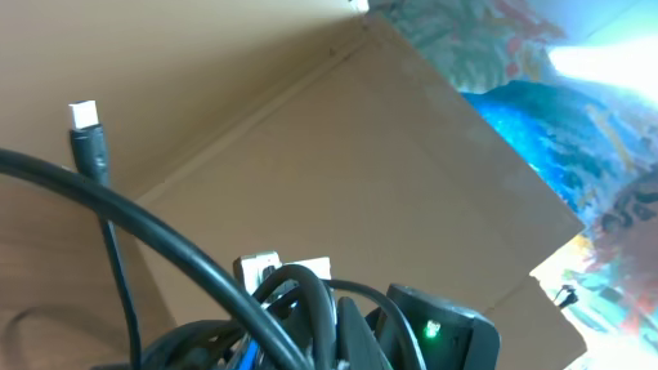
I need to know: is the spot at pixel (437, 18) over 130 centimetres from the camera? Yes.
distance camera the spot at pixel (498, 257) ~79.7 centimetres.
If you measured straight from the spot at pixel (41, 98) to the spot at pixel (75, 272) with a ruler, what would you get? ~30.4 centimetres.
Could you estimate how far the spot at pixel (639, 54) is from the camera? ~219.5 centimetres.
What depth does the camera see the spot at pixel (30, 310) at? ~60.6 centimetres.
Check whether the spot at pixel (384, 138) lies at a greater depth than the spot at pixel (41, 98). Yes.
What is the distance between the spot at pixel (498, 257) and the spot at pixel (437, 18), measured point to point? ~210.9 centimetres.
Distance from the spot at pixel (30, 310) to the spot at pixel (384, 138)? ~68.4 centimetres.
